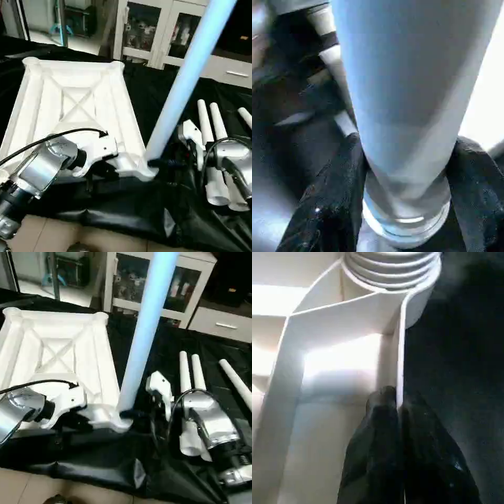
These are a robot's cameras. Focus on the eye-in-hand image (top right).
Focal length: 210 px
### how far away is the point at (255, 175) from the camera in this shot
(Unit: metres) Answer in JSON.
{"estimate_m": 0.192}

### Is the point at (485, 139) or the point at (407, 41) the nearer one? Answer in JSON.
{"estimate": "point at (407, 41)"}

### Find the depth of the point at (422, 76). (Unit: metres) Answer in JSON.
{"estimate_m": 0.048}

### Please tell me the depth of the point at (503, 137) as seen from the camera. (Unit: metres) Answer in JSON.
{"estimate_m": 0.180}

### Can you tell how far the point at (267, 220) is from the camera in metres? Answer in JSON.
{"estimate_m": 0.167}

